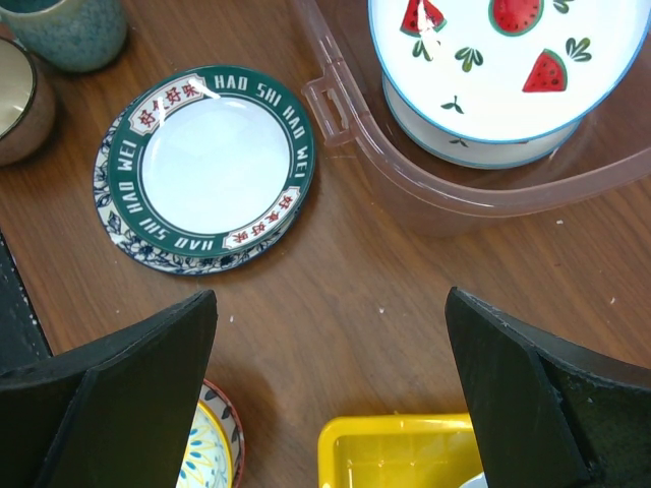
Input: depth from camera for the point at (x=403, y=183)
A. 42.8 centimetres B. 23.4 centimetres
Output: B
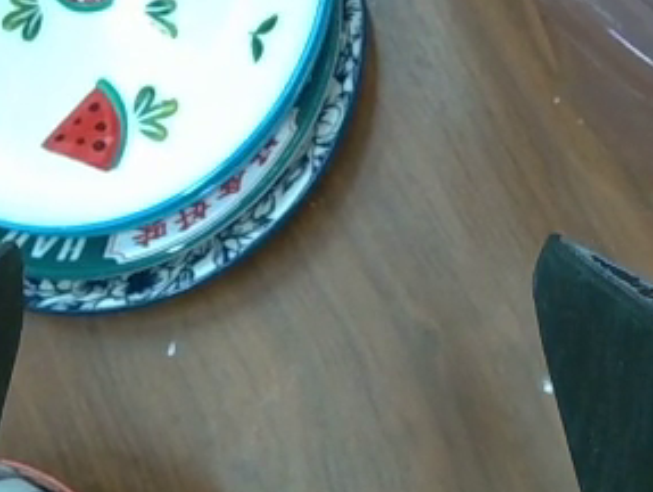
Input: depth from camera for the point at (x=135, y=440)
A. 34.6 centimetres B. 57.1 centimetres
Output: A
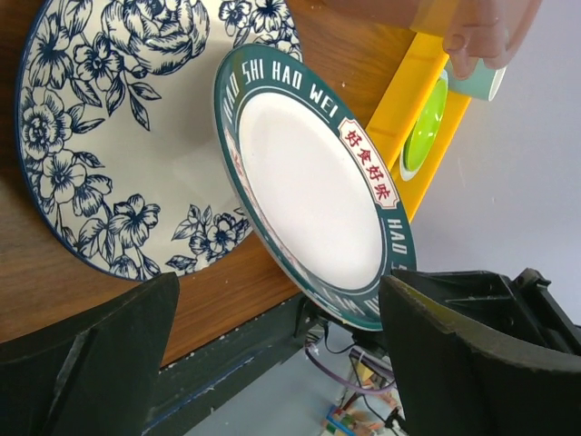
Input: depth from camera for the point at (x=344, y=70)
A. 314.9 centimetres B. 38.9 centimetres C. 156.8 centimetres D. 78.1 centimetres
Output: B
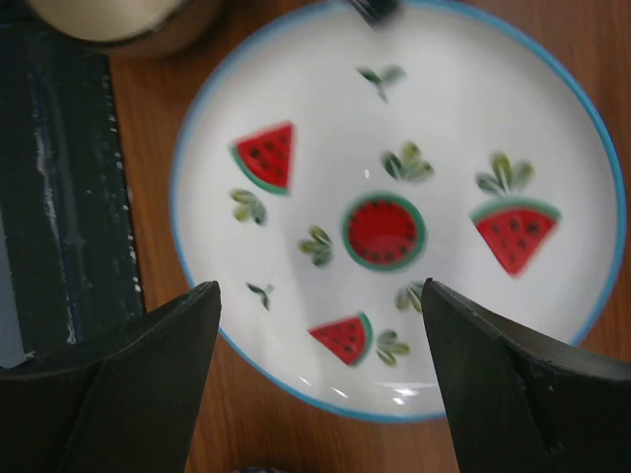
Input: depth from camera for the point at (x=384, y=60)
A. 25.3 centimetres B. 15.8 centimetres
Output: B
